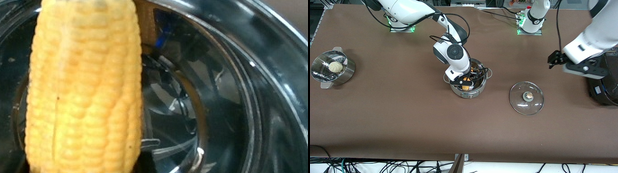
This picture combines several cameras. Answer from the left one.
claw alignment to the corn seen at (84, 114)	right 0.2 cm, up 3.5 cm
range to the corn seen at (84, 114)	13.6 cm
